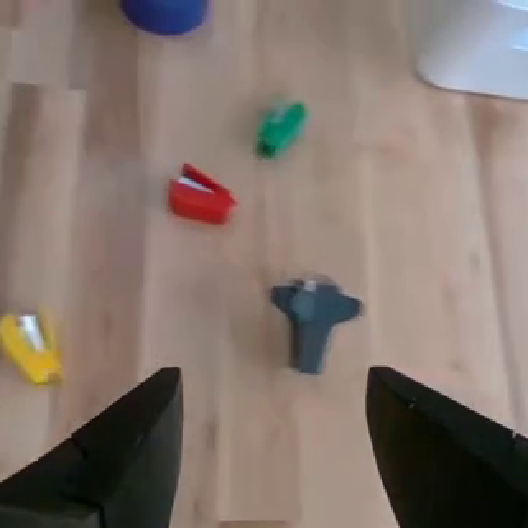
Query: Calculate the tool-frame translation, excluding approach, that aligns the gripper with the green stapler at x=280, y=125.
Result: 1.9 cm right / 3.9 cm up
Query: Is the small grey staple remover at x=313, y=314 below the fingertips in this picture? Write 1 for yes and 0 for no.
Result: 0
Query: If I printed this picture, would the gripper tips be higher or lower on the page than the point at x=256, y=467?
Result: higher
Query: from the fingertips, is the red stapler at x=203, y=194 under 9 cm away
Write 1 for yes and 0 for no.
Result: 0
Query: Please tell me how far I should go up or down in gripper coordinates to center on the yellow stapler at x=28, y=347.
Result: 6.0 cm down
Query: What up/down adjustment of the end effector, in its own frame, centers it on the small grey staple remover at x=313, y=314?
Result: 4.8 cm down
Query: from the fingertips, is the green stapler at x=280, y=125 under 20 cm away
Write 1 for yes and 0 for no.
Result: 0
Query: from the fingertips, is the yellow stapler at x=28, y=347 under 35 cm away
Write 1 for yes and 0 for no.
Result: 1
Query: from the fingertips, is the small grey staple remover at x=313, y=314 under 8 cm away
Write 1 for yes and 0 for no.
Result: 0
